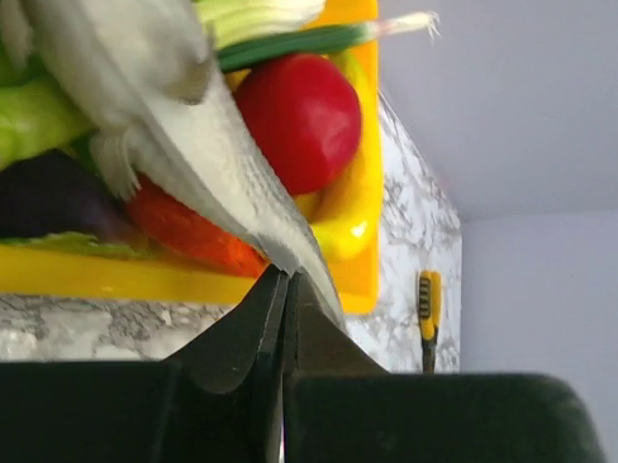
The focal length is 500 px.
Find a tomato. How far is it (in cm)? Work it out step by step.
Location: (298, 103)
Edge pixels: (270, 61), (340, 171)
Span in pixels = √((340 - 270)² + (171 - 61)²) = 130 px
Physical span ≈ 7.0 cm
Distance = focal length · physical span / span in pixels = 500 · 7.0 / 130 = 26.9 cm
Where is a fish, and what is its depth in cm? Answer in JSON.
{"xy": [95, 4], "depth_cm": 9.3}
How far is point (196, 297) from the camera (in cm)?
18.2
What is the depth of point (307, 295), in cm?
11.9
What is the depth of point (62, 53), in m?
0.098
